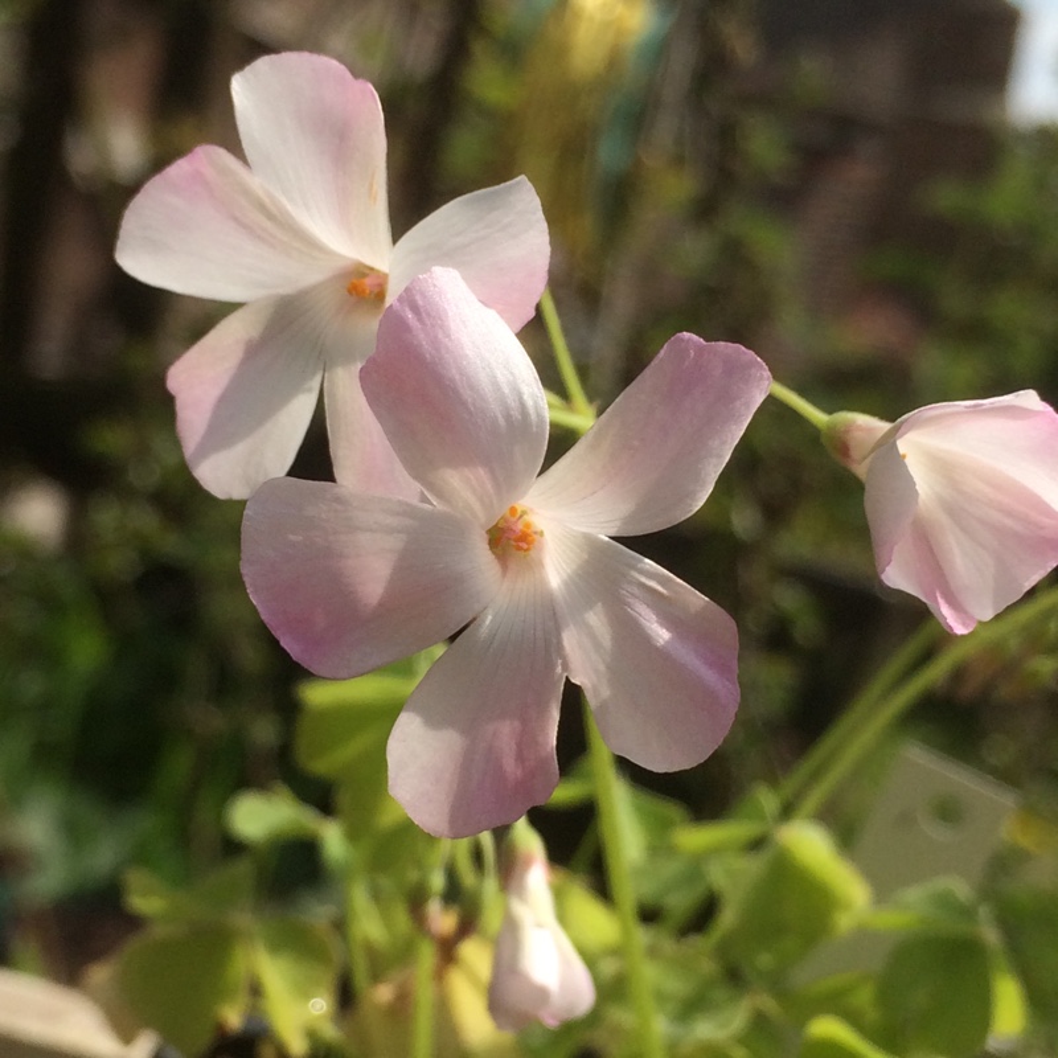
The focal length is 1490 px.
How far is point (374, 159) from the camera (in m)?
0.087
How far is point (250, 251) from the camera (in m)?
0.092
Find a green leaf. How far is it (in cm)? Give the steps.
Pixel: (792, 899)
Opposite edges: (741, 963), (835, 847)
Size in pixels = √((835 - 741)² + (963 - 847)²) = 149 px
Physical size ≈ 1.1 cm
Distance from the camera = focal length × physical size / size in pixels = 1490 × 1.1 / 149 = 11.0 cm
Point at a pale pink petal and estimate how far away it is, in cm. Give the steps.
Pixel: (484, 718)
Opposite edges: (437, 832), (540, 575)
Size in pixels = √((540 - 437)² + (832 - 575)²) = 277 px
Physical size ≈ 1.5 cm
Distance from the camera = focal length × physical size / size in pixels = 1490 × 1.5 / 277 = 8.1 cm
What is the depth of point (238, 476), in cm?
9.1
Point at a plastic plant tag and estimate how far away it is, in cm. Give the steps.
Pixel: (919, 852)
Opposite edges: (806, 981), (972, 770)
Size in pixels = √((972 - 806)² + (981 - 770)²) = 268 px
Physical size ≈ 2.2 cm
Distance from the camera = focal length × physical size / size in pixels = 1490 × 2.2 / 268 = 12.2 cm
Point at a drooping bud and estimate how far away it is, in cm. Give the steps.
Pixel: (533, 946)
Opposite edges: (520, 821), (546, 1025)
Size in pixels = √((546 - 520)² + (1025 - 821)²) = 206 px
Physical size ≈ 1.3 cm
Distance from the camera = focal length × physical size / size in pixels = 1490 × 1.3 / 206 = 9.4 cm
